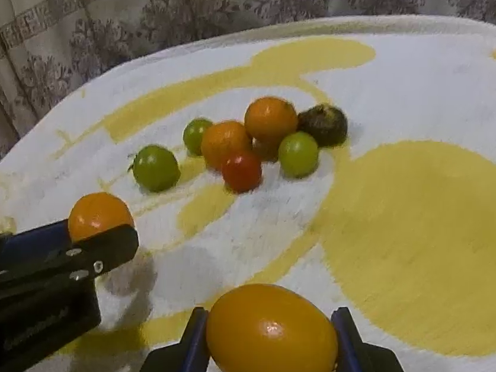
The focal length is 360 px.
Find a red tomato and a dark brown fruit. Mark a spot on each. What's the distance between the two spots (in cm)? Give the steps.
Red tomato: at (240, 168), depth ≈ 23.8 cm
Dark brown fruit: at (326, 123), depth ≈ 25.3 cm
Gap in the image plane ≈ 7.0 cm
Depth gap = 25.3 − 23.8 = 1.5 cm
Distance = √(gap in the image plane² + depth gap²) = √(7.0² + 1.5²) = 7.2 cm
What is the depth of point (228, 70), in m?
0.394
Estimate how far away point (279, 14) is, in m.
0.514
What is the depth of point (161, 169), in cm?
26.1
